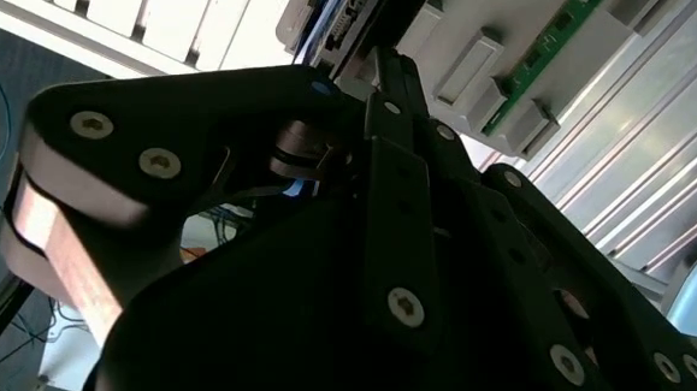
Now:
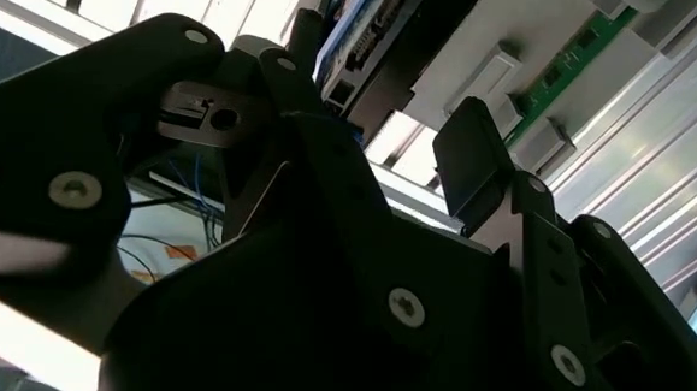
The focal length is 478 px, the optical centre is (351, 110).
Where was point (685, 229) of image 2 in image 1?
[673, 202]
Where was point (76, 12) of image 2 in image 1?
[84, 16]
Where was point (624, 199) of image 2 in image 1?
[613, 174]
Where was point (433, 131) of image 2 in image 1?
hidden
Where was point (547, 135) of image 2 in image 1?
[531, 115]
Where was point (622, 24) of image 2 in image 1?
[594, 5]
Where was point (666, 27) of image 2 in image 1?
[637, 6]
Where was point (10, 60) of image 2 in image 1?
[19, 71]
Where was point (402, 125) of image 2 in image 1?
hidden
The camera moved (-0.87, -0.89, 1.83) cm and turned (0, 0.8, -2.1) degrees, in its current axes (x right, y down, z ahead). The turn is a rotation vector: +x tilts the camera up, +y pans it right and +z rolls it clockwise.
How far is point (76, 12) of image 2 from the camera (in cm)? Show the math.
In image 1: (84, 16)
Lens distortion: small
Without the rotation = (84, 16) rotated by (0, -0.8, 2.1) degrees = (79, 5)
Disparity in y = 5 − 12 = -7 px, too small to triangulate
Depth ≈ 30.5 cm
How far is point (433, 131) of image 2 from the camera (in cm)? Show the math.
In image 1: hidden, so can't triangulate
Depth ≈ 33.9 cm
